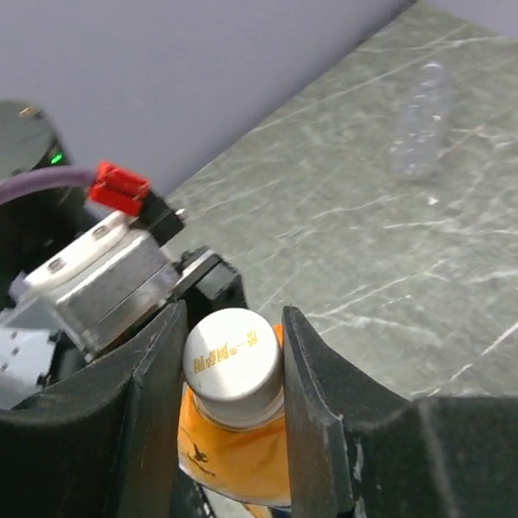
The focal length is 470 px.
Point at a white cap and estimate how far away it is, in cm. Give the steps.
Pixel: (232, 353)
Edge pixels: (231, 309), (234, 427)
Size in the image = √((234 - 231)² + (427 - 309)²) = 118 px
True size ≈ 3.5 cm
Distance from the camera = focal length · true size / size in the image = 470 · 3.5 / 118 = 13.9 cm
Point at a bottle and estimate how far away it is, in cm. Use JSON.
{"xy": [232, 447], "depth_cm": 15.0}
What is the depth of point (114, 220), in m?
0.18
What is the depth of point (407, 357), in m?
0.52
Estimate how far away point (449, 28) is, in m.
0.74
